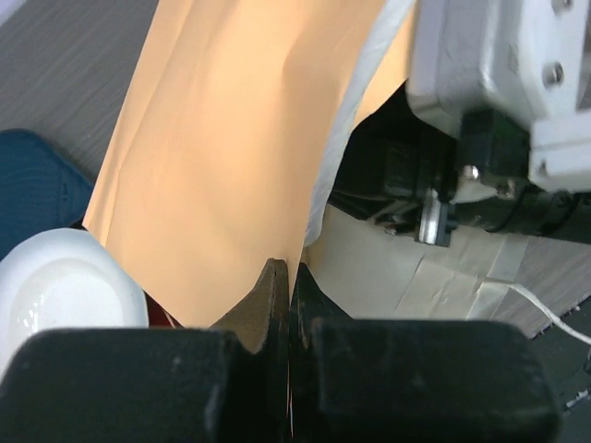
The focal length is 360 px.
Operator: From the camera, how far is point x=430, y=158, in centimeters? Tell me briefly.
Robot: Point x=430, y=158 sits 14.4 cm from the camera.
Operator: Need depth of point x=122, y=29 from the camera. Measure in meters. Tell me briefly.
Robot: In camera coordinates, point x=122, y=29 has a depth of 0.453 m.
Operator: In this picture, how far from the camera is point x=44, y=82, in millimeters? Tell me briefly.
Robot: From the lens, point x=44, y=82 is about 467 mm away.
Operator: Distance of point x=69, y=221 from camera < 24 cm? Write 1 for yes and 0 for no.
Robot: 0
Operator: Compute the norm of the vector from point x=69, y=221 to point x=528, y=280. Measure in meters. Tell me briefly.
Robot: Point x=69, y=221 and point x=528, y=280 sit about 0.483 m from each other.
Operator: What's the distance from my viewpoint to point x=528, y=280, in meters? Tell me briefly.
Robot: In camera coordinates, point x=528, y=280 has a depth of 0.331 m.
